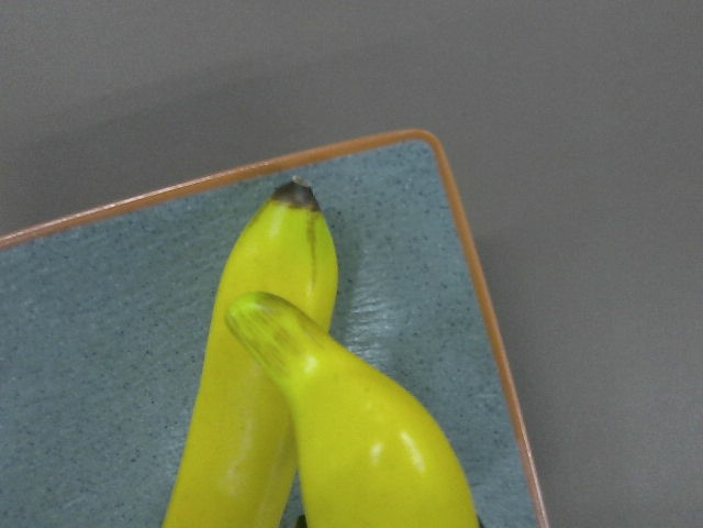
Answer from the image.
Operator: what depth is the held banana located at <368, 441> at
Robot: 10.8 cm from the camera.
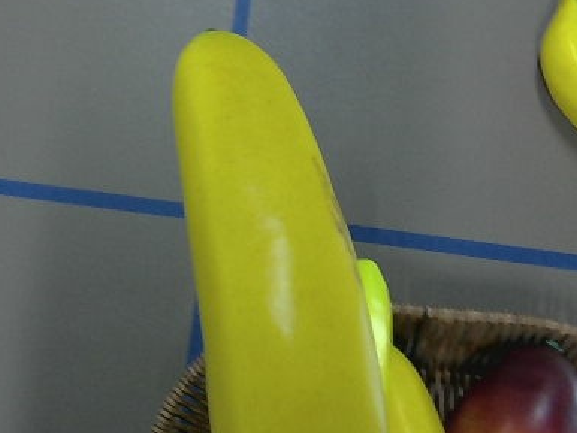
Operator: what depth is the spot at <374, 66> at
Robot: 44.9 cm from the camera.
